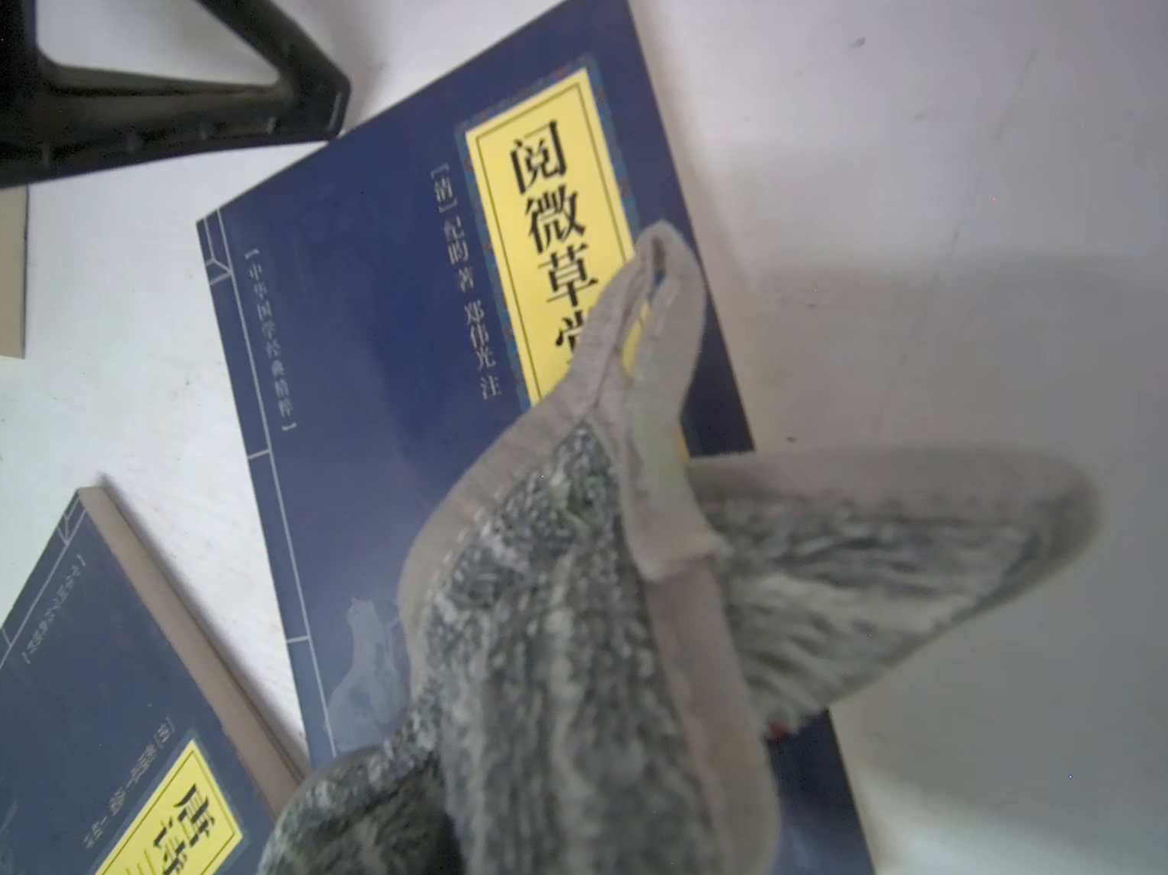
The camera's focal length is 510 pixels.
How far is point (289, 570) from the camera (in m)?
0.151
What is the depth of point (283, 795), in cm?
14.7
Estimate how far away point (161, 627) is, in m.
0.159
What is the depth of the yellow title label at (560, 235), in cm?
11.9
